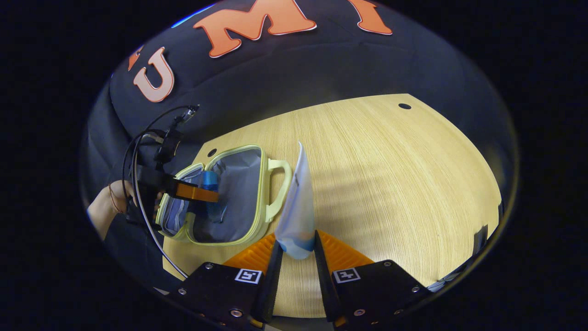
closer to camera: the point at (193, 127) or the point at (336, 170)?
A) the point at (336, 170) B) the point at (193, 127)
A)
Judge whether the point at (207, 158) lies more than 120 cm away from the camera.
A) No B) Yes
A)
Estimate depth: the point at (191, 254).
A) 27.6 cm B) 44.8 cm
A)
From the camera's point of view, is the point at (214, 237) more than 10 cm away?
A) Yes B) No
A)
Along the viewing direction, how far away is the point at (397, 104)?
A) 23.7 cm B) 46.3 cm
B)
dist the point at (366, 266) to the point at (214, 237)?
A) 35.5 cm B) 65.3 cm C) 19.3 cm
A)
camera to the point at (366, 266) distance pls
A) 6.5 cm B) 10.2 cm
A)
